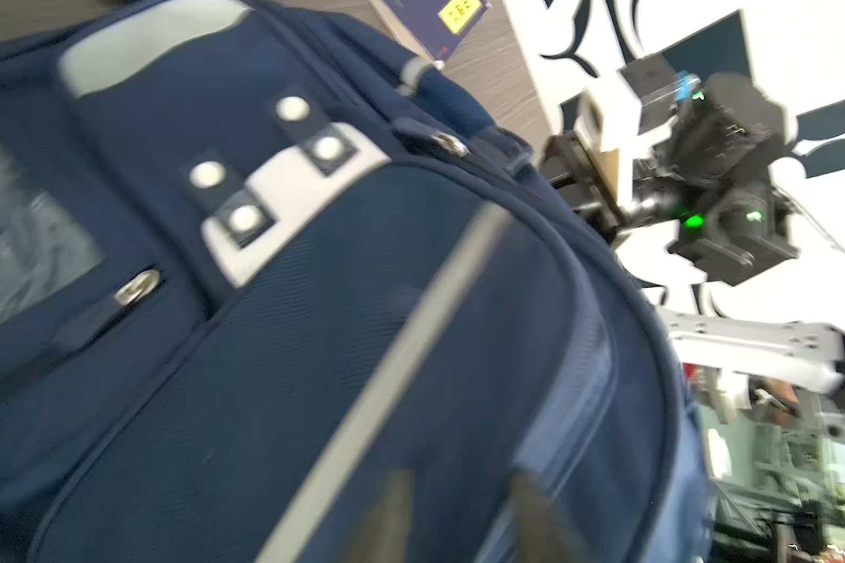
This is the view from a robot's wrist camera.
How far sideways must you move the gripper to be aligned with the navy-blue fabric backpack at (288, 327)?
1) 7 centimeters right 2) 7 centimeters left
2

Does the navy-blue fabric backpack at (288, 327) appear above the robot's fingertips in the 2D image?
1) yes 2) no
1

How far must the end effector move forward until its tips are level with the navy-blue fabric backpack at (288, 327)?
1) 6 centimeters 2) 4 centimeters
1

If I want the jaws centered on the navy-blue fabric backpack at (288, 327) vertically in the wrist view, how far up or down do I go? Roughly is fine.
1 centimeter up

